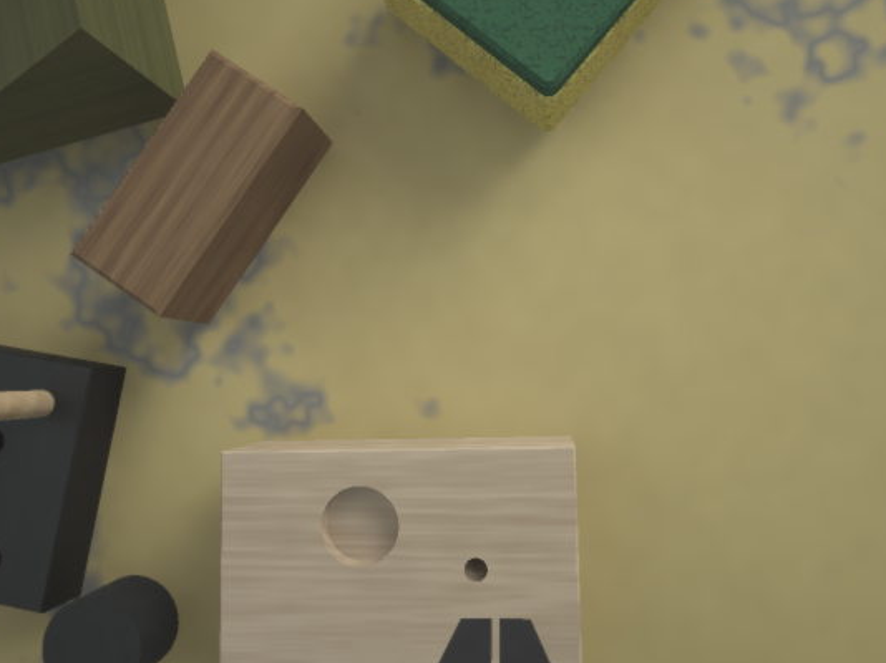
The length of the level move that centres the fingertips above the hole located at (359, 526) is 3.3cm.
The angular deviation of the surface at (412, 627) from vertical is 90°.
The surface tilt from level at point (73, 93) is 90°.
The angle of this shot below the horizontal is 81°.
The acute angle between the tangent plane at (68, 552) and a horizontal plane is 90°.
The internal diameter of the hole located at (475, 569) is 0.5cm.
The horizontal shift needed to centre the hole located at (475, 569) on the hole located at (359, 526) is 2.6cm.
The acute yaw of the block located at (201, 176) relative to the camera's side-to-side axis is 56°.
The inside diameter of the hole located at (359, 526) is 1.7cm.
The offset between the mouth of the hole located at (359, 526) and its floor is 0.4cm.
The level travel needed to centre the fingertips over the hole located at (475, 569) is 0.6cm.
